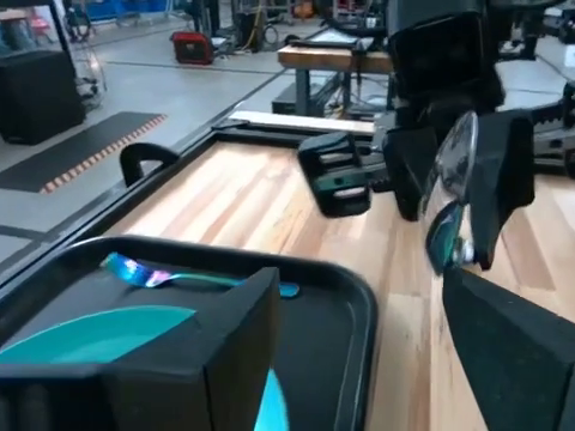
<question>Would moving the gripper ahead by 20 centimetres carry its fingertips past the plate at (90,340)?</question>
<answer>Yes.</answer>
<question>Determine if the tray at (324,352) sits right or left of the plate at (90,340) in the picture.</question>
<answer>Right.</answer>
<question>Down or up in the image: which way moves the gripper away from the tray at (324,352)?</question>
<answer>Up.</answer>
